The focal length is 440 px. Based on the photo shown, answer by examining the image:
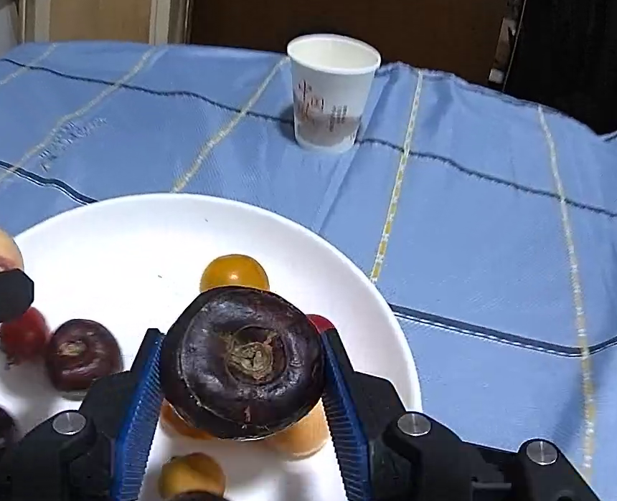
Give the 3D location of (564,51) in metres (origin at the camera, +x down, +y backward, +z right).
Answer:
(-0.466, -0.869, 0.647)

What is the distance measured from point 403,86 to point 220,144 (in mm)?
218

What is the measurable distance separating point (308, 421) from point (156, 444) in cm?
7.6

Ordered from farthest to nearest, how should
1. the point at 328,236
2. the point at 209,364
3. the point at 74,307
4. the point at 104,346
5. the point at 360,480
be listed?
the point at 328,236, the point at 74,307, the point at 104,346, the point at 209,364, the point at 360,480

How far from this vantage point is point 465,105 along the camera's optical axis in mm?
439

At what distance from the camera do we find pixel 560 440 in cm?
20.5

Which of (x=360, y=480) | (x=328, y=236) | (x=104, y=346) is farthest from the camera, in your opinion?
(x=328, y=236)

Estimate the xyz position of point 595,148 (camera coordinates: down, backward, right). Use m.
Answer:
(-0.111, -0.425, 0.337)

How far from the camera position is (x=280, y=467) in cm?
19.0

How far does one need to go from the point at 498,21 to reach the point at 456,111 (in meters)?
0.75

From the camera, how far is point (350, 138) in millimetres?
363

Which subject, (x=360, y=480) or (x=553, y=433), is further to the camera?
(x=553, y=433)

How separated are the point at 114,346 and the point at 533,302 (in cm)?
26.6

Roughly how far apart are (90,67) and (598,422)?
0.59m

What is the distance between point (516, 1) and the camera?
0.89 meters

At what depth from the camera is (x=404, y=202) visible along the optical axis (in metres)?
0.34

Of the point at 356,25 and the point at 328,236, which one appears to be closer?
the point at 328,236

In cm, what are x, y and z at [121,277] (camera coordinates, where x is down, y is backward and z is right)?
(1.7, -24.7, -11.1)

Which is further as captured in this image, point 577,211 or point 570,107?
point 570,107

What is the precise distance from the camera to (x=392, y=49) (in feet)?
3.47

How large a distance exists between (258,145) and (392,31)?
85.5 cm

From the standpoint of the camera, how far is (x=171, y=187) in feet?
1.05

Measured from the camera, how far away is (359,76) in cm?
30.6
